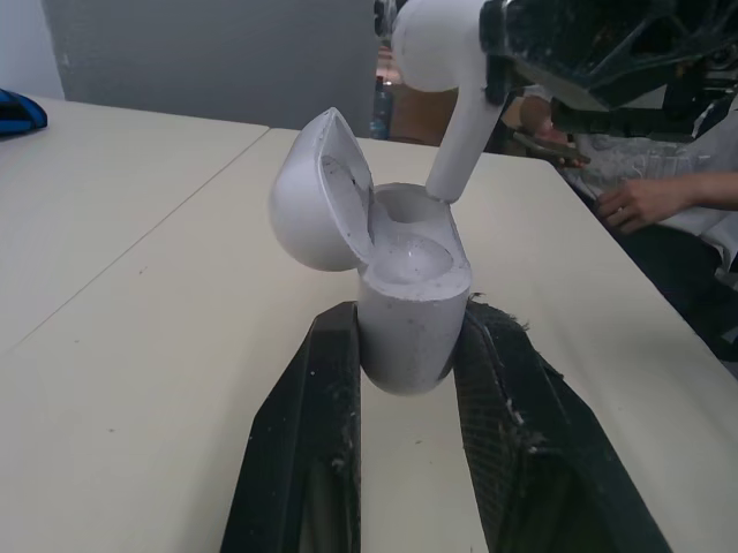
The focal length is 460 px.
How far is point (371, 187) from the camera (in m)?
0.096
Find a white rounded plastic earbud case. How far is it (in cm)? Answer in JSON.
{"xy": [393, 233], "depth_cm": 8.7}
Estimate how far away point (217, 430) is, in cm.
20.8
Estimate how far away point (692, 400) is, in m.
0.258
